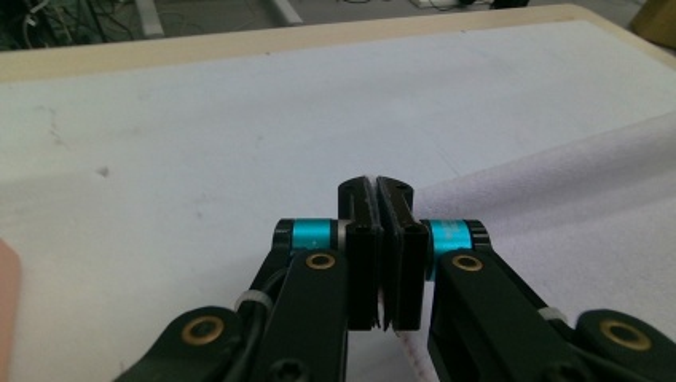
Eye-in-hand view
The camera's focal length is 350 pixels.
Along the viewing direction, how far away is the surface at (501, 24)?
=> 38.6 centimetres
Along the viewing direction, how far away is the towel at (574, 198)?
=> 20.9 centimetres
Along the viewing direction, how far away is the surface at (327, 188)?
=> 19.3 centimetres
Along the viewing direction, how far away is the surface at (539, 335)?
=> 5.3 centimetres
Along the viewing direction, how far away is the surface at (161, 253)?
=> 15.5 centimetres
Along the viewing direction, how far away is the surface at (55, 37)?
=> 112.2 centimetres
